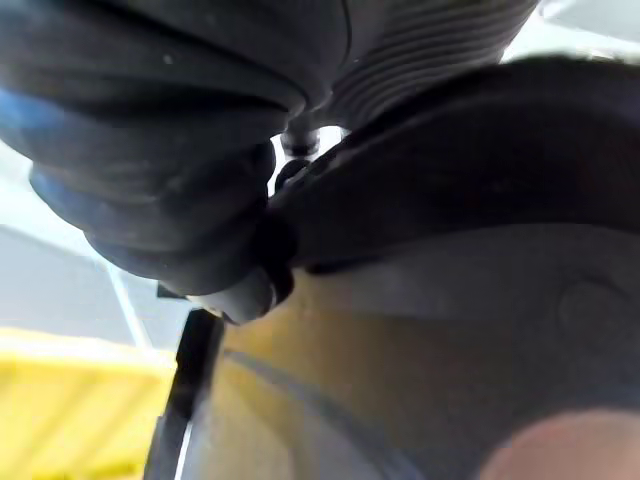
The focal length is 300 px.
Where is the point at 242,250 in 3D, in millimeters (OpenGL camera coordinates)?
(-14, 0, -62)

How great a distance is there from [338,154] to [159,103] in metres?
0.04

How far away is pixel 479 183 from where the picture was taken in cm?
6.4

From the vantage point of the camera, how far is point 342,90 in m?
0.07

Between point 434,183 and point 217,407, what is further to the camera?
point 217,407

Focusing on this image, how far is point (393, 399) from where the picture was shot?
65mm

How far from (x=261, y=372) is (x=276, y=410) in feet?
0.04

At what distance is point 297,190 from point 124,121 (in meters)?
0.04

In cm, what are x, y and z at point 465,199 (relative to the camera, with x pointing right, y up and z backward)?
(3.3, 1.1, -6.5)

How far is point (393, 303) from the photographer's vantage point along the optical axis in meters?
0.07

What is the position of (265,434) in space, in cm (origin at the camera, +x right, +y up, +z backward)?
(-1.3, -5.0, -8.2)

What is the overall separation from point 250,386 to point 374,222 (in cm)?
6.0

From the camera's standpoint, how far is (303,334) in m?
0.08

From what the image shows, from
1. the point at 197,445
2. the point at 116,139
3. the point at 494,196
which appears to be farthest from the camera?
the point at 197,445

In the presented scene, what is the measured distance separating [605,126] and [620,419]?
0.05 meters

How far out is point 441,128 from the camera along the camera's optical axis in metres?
0.06

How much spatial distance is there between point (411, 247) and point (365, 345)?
0.03 meters

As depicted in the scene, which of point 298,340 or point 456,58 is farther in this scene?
point 298,340

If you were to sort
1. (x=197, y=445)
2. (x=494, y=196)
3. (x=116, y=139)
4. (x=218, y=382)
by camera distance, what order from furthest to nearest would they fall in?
(x=197, y=445), (x=218, y=382), (x=494, y=196), (x=116, y=139)

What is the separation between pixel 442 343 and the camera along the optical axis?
6.4cm

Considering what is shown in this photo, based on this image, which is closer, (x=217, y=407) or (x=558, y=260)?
(x=558, y=260)

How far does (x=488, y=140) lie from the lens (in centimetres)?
6.2

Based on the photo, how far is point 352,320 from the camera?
0.07m
